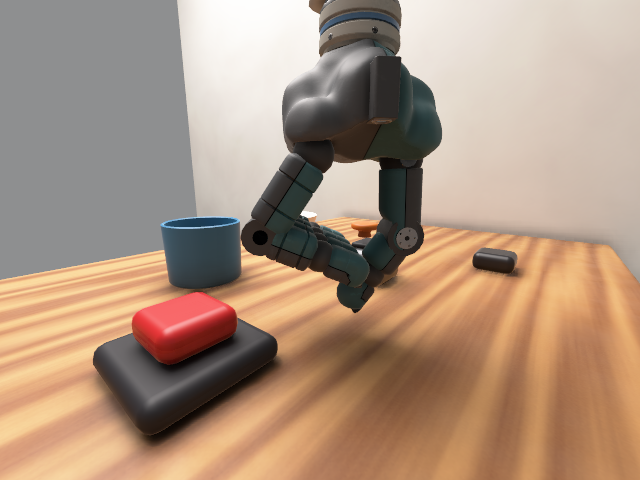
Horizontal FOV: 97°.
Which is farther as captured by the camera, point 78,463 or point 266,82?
point 266,82

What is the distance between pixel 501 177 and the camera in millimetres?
706

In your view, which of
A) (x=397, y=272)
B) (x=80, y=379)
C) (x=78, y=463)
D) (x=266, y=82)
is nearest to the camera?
(x=78, y=463)

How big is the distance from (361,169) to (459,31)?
0.43m

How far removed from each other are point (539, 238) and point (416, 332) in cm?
59.8

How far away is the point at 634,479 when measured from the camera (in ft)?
0.45

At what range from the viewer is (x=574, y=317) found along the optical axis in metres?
0.29

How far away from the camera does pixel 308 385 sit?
0.20 meters

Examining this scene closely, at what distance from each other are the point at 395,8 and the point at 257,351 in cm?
25.4

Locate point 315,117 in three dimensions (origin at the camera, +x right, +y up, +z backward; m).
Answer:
(-0.003, 0.071, -0.164)

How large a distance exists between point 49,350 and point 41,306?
4.61 inches

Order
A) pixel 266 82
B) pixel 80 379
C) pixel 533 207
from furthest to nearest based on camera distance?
pixel 266 82, pixel 533 207, pixel 80 379

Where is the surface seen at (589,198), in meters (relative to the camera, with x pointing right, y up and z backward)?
(0.582, 0.090, -0.613)

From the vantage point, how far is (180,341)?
0.585 ft

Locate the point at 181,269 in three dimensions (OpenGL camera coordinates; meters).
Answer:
(-0.172, -0.037, -0.353)

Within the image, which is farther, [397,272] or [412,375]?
[397,272]

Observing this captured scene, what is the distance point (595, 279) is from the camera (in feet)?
1.32

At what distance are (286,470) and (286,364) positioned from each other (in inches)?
3.20

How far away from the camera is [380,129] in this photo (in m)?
0.18

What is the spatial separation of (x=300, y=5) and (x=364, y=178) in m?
0.65

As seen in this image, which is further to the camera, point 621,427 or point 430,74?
point 430,74

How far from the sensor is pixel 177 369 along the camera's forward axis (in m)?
0.18

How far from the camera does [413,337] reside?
0.838ft
